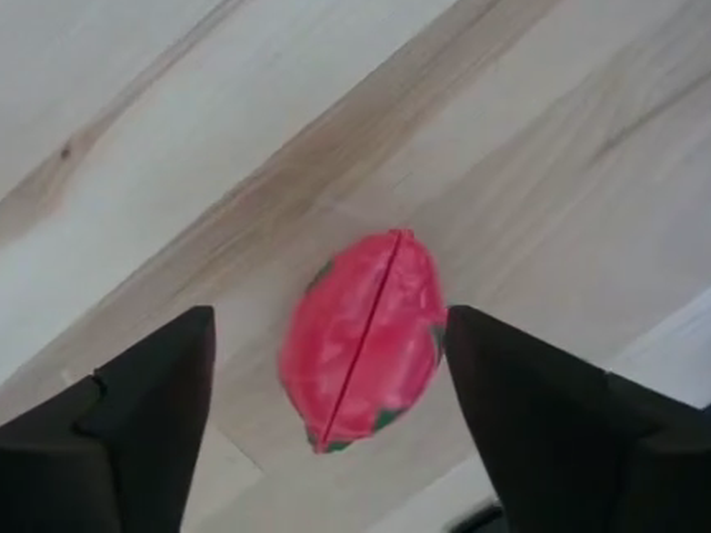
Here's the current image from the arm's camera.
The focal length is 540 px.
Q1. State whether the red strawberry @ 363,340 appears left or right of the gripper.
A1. right

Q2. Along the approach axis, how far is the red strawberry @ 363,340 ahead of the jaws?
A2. I'd say 3.6 centimeters.

